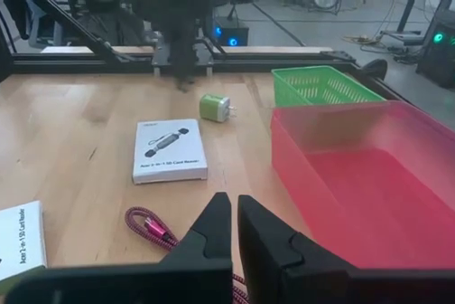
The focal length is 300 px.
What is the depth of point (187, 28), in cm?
54.5
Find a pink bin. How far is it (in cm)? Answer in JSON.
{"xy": [378, 181], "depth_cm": 34.8}
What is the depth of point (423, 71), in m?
3.072
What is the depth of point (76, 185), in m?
0.327
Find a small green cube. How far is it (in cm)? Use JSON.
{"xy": [216, 107], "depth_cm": 43.8}
